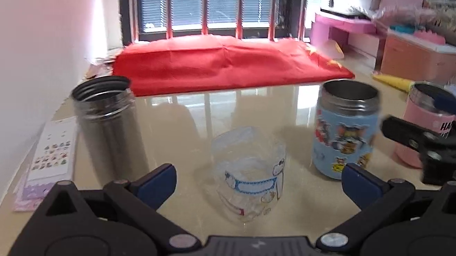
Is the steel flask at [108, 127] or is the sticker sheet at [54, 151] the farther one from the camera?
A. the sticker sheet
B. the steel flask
A
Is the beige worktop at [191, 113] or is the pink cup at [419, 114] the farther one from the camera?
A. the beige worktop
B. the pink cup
A
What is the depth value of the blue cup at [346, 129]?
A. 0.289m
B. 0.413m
A
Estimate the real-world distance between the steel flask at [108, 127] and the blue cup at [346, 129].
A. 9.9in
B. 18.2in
A
